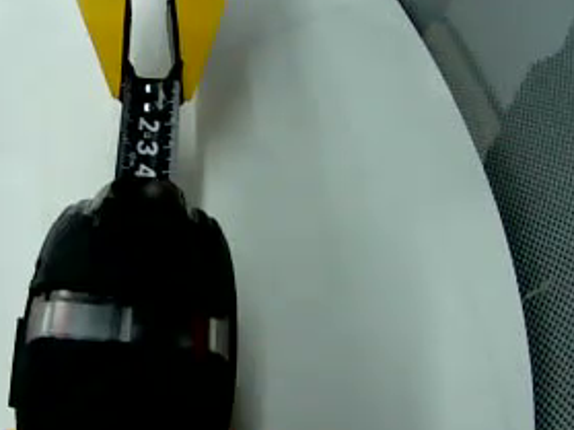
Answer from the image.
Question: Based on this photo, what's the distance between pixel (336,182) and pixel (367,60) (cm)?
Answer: around 11.9 centimeters

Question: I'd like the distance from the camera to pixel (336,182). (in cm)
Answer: around 22.5 centimeters

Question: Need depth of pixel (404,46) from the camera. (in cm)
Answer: around 32.3 centimeters

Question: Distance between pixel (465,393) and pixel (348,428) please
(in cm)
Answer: around 6.7 centimeters

